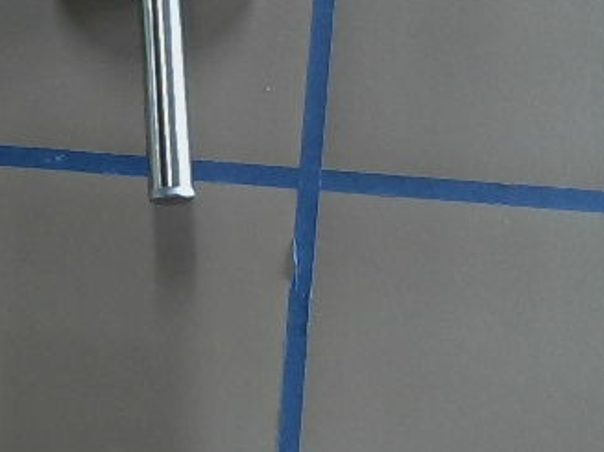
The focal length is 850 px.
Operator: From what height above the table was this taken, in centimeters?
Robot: 39.6 centimeters.
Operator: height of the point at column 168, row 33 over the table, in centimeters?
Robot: 4.7 centimeters.
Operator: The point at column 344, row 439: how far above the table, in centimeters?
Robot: 0.0 centimeters.
